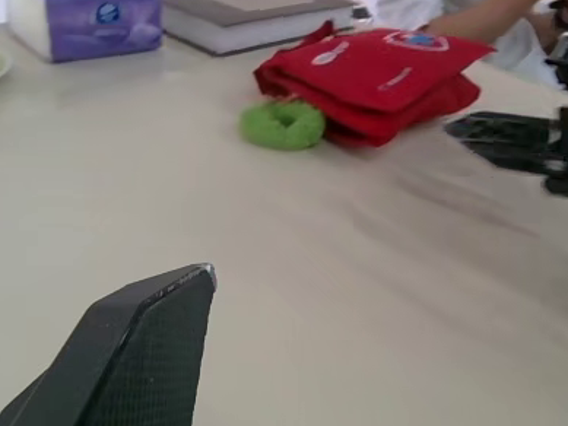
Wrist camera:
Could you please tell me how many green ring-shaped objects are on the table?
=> Just one.
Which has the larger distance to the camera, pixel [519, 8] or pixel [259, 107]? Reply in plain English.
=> Pixel [519, 8] is more distant.
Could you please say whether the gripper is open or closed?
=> The gripper is open, with its fingers well apart.
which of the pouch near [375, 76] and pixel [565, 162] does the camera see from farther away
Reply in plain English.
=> The pouch near [375, 76] is the farther one.
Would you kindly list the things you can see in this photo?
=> A red fabric item, a green ring-shaped object, a thick book-like object, a purple and white package and dark gripper fingers are in view on a pale table, with part of a person behind.
